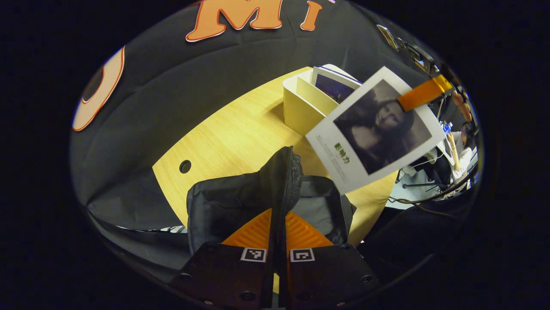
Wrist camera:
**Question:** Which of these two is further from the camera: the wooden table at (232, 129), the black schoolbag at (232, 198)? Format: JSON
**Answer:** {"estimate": "wooden table"}

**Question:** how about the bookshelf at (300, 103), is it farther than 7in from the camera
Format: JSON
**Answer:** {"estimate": true}

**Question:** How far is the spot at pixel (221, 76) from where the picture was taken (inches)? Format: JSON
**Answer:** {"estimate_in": 15.9}

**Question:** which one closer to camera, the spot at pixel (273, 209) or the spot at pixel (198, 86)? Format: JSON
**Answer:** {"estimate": "spot at pixel (273, 209)"}

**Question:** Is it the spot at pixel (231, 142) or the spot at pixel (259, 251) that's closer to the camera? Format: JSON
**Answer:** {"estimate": "spot at pixel (259, 251)"}

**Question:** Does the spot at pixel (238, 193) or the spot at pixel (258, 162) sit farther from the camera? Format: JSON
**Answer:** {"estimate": "spot at pixel (258, 162)"}

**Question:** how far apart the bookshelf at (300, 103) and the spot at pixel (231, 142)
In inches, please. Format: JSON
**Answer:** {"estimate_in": 11.2}

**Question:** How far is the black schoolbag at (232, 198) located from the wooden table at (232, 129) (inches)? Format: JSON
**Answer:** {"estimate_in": 12.0}

